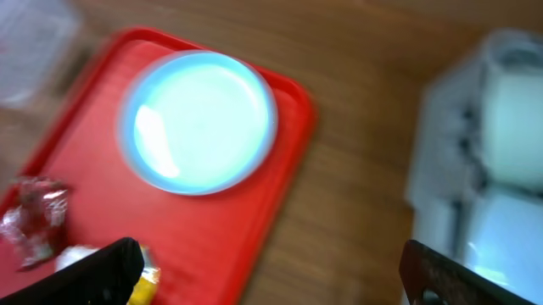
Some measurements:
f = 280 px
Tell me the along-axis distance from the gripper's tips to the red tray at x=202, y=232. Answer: 17.9 centimeters
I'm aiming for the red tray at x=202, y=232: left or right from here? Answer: left
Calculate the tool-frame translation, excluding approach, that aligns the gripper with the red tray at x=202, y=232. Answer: left by 7.8 centimeters and down by 14.7 centimeters
